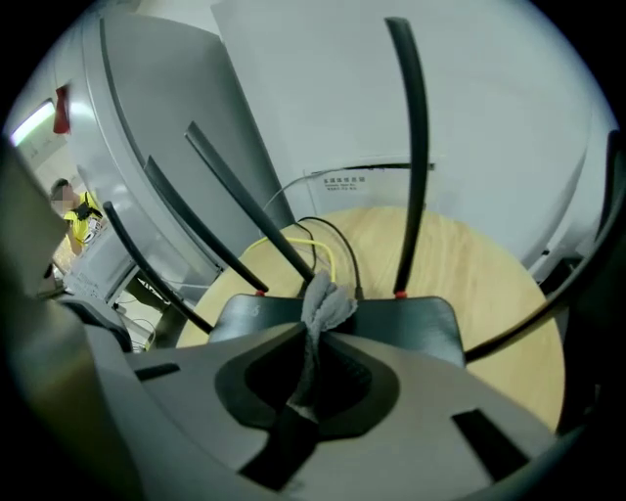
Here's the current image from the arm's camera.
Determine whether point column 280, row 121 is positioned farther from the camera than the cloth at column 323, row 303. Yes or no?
Yes.
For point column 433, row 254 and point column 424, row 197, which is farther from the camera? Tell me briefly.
That's point column 433, row 254.
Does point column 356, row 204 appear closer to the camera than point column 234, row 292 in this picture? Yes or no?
No.
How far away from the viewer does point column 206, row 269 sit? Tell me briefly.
About 31.6 centimeters from the camera.
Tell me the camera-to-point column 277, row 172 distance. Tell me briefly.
That's 40.4 centimeters.
